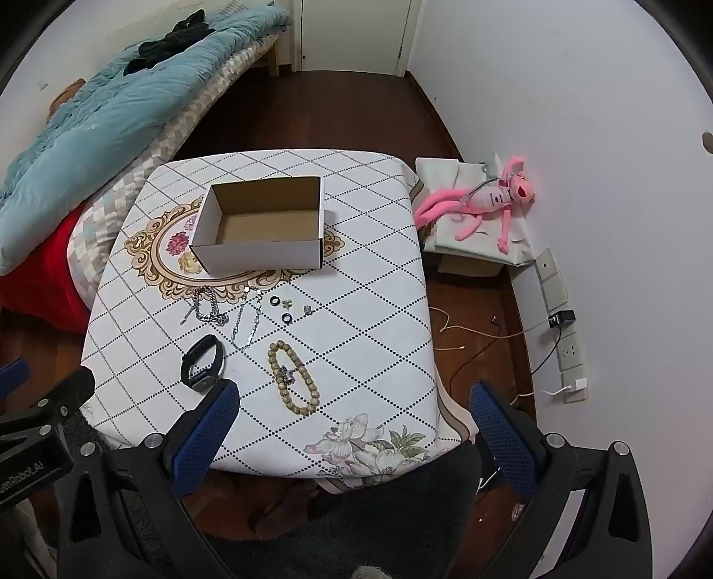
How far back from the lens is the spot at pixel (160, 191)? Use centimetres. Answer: It's about 42.7 centimetres away.
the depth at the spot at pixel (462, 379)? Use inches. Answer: That's 30.7 inches.
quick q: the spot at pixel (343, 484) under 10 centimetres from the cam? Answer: No
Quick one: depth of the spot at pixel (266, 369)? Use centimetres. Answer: Estimated at 32.3 centimetres.
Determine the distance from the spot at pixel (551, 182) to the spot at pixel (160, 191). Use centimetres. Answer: 98.3 centimetres
